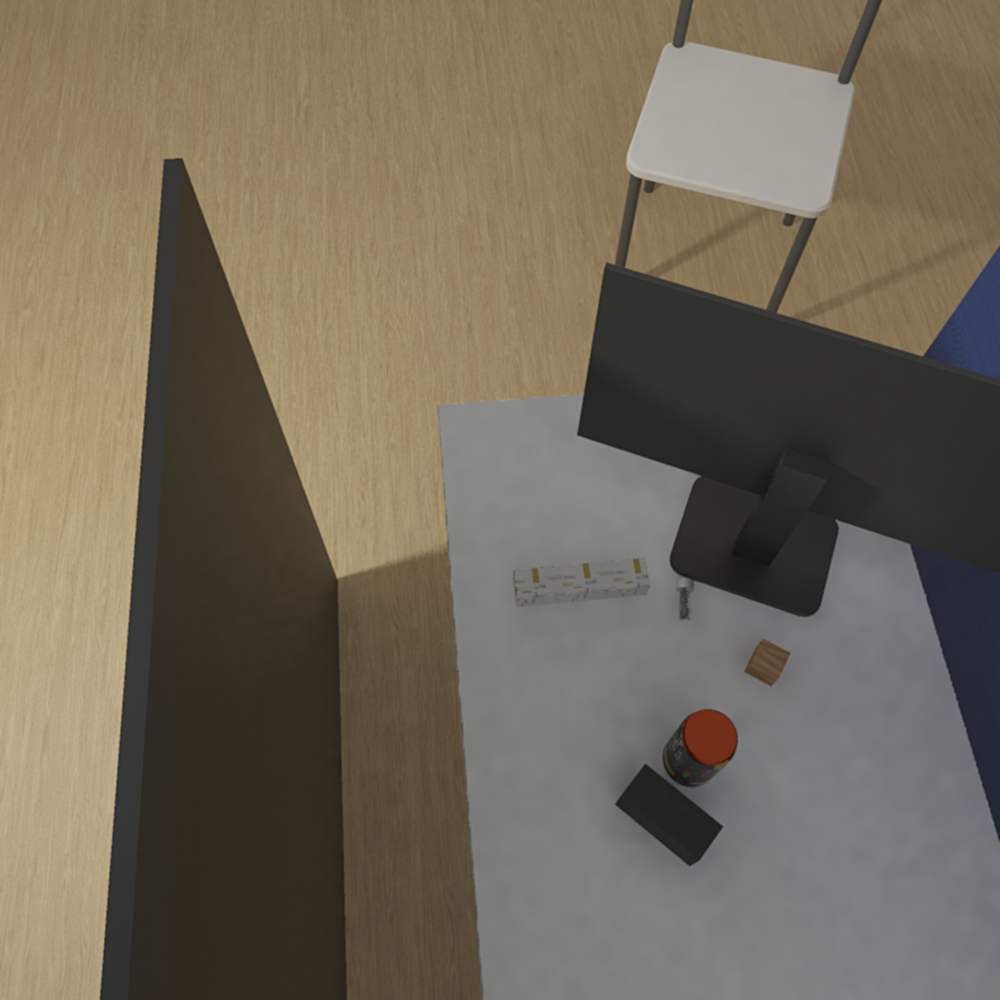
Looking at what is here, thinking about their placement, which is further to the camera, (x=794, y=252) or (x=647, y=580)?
(x=794, y=252)

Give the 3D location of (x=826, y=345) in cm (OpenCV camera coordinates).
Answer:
(33.3, -15.8, 100.8)

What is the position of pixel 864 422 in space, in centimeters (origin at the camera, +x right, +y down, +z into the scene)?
(40.3, -8.6, 109.3)

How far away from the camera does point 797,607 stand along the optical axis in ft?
4.539

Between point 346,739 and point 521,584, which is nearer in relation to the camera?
point 521,584

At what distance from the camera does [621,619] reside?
138.3 centimetres

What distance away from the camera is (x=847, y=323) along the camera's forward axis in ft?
8.155

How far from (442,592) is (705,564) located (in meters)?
0.861

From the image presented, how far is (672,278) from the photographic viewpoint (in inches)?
100.07

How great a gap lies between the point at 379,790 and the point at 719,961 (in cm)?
92.5

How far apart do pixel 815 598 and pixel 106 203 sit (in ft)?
7.058

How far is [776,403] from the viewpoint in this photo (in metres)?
1.120

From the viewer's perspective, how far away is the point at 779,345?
1.033 m

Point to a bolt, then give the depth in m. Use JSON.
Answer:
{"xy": [684, 598], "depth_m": 1.377}

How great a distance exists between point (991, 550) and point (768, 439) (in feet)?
1.039

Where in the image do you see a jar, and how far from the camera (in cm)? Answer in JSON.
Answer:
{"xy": [700, 748], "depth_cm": 116.4}

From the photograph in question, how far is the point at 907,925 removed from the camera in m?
1.213

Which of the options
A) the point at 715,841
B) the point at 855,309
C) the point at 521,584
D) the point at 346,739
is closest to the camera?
the point at 715,841

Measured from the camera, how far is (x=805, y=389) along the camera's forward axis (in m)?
1.080
